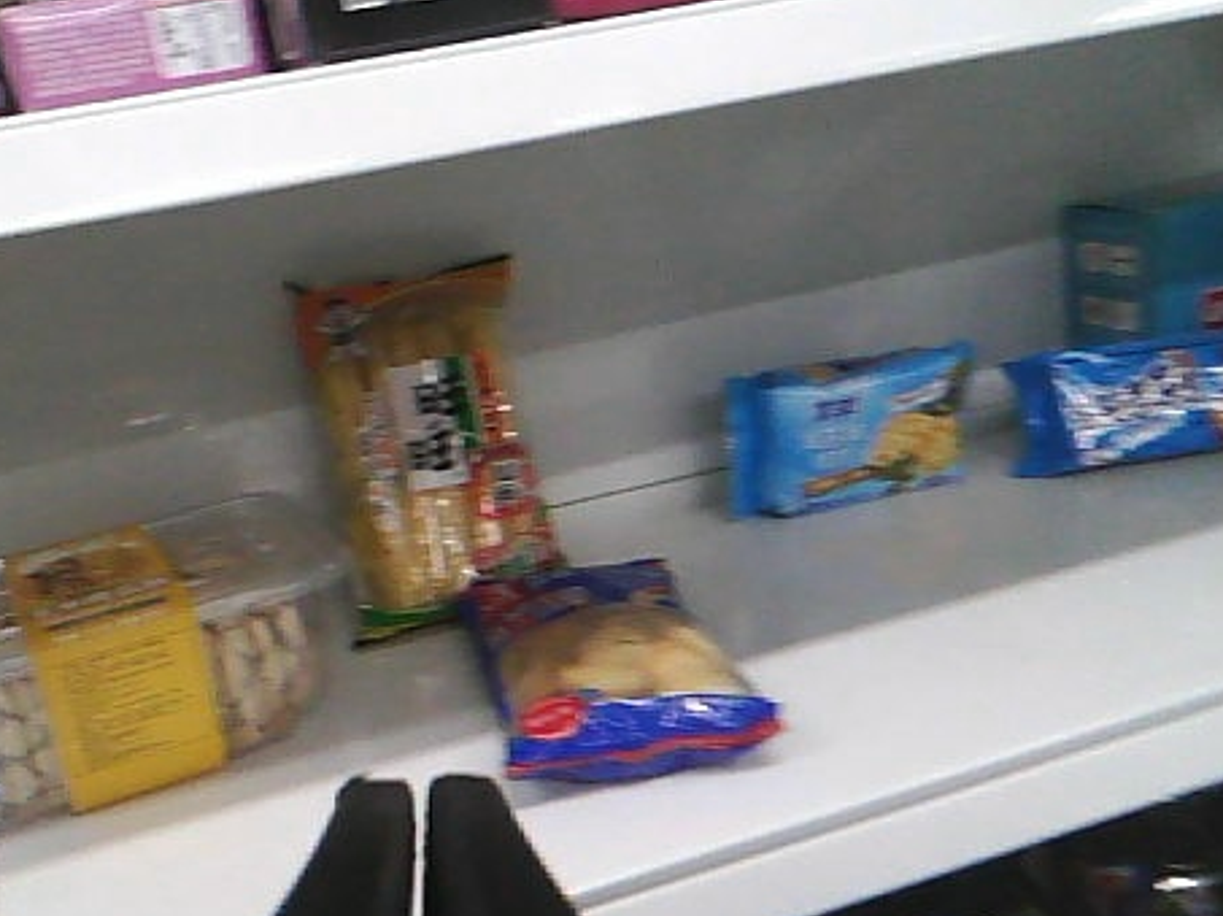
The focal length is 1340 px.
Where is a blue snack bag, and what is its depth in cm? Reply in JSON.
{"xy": [1175, 395], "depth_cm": 80.5}
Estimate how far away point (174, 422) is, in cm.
76.8
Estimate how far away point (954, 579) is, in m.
0.702
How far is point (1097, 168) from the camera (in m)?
0.915
